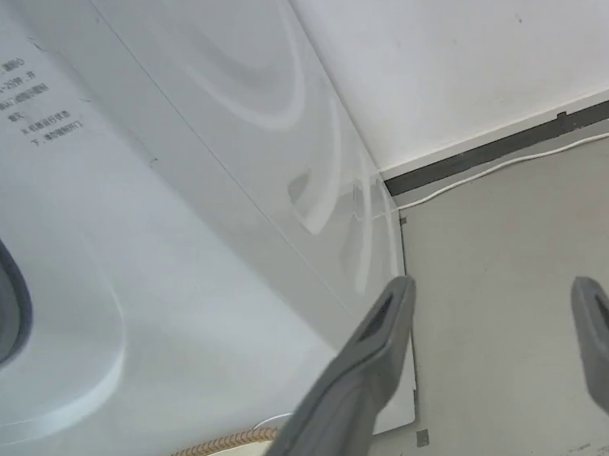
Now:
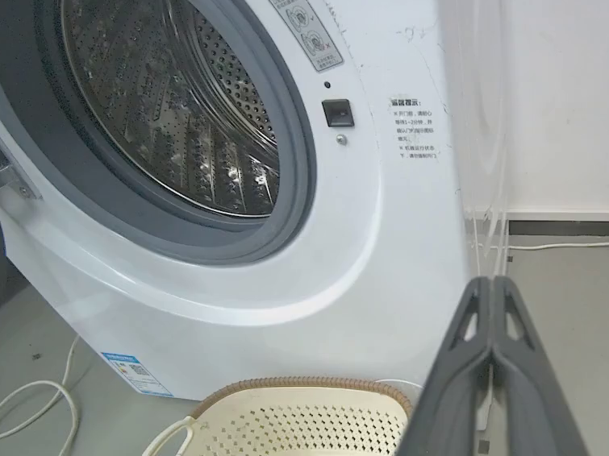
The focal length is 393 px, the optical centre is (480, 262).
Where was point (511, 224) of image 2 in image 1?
[389, 184]
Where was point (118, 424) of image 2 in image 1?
out of view
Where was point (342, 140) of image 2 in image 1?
out of view
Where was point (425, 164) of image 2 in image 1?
[76, 141]
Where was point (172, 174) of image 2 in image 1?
out of view
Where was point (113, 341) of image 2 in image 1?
out of view
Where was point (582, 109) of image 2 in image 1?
[405, 23]
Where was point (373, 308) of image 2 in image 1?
[180, 354]
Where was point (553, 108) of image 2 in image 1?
[372, 33]
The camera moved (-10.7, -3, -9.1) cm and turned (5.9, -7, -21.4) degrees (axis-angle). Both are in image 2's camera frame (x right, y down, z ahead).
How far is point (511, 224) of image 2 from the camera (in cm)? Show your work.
Same point in image 1: (389, 184)
Lens distortion: small
Corrected for the turn = (389, 184) rotated by (-5.9, 7, 21.4) degrees = (465, 207)
Shift in x = 465 − 511 = -46 px
Pixels from centre = 465 − 480 = -15 px
Depth = (focal length × move right − pixels from centre × move ahead) / shift = (393 × (-10.7) − (-15) × (-9.1)) / (-46) = (-4205.1 − 136.5) / (-46) = -4341.6 / (-46) = 94.4 cm
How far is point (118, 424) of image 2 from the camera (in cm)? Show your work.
Same point in image 1: out of view, so can't triangulate
Depth by eye ≈ 64.5 cm
